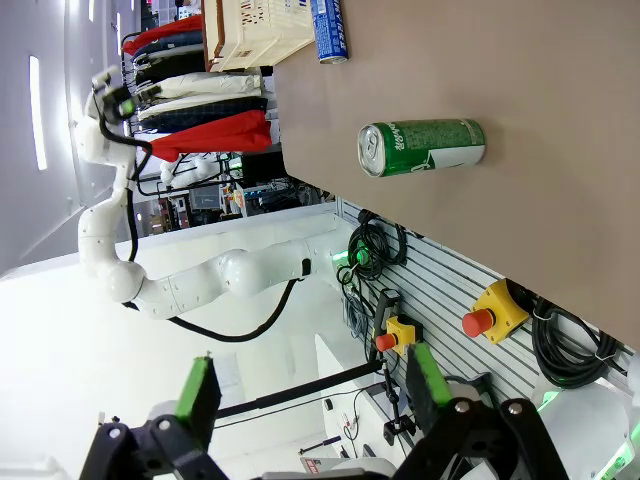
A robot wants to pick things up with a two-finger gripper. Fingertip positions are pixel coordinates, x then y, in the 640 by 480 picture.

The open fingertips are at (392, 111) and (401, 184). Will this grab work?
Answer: Yes

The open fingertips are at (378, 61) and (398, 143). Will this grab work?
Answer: No

